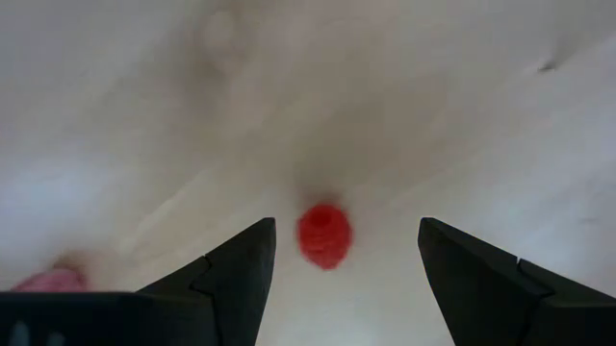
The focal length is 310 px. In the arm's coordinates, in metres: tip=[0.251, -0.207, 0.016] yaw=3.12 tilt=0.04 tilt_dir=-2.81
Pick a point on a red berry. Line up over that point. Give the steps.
Red berry: at (323, 234)
Where the gripper would land: (335, 212)
Offset right in the picture: about -0.005 m
Offset up in the picture: about -0.007 m
Picture right, in the arm's axes = (cos(yaw), sin(yaw)) = (cos(3.12), sin(3.12)) = (-1.000, 0.022)
Picture up, in the arm's axes = (-sin(yaw), cos(yaw)) = (-0.022, -1.000)
Move = offset right * picture right + offset up * picture up = -0.005 * (-1.000, 0.022) + (-0.007) * (-0.022, -1.000) = (0.005, 0.007) m
Target = tip + move = (0.251, -0.207) + (0.005, 0.007) = (0.256, -0.200) m
Distance to move = sqrt(0.005^2 + 0.007^2) = 0.009 m
Lined up already (within 0.02 m)? 0.009 < 0.02, so yes
